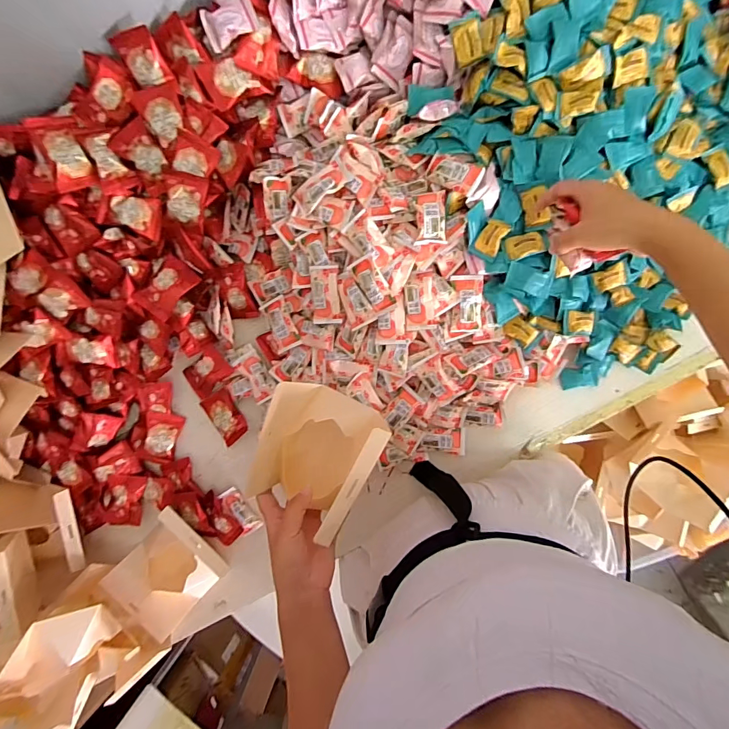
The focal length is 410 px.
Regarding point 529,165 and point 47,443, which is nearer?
point 529,165

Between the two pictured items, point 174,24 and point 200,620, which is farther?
point 200,620

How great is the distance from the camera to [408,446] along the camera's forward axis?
0.577m

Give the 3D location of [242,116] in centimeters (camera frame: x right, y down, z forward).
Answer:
(-15.5, -31.6, 52.1)

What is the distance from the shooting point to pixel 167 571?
2.019ft

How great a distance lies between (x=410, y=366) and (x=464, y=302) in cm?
10.7

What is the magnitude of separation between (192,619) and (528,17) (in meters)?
0.895

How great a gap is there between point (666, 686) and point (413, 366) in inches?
15.25

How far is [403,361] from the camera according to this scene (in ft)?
1.756

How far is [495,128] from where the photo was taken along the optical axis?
0.482 m

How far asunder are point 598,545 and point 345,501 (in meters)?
0.287

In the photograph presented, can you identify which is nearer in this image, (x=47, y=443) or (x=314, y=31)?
(x=314, y=31)

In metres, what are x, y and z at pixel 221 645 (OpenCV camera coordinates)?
(-0.405, 0.797, 1.160)

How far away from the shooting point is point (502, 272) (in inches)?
19.96

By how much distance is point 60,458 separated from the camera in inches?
23.34

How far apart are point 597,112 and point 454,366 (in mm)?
330

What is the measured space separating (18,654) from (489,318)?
0.716 m

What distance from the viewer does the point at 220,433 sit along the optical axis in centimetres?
61.8

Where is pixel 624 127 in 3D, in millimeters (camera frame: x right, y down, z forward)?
(291, -265, 458)

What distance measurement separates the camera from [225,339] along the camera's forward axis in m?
0.586

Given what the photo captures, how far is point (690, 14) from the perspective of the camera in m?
0.458
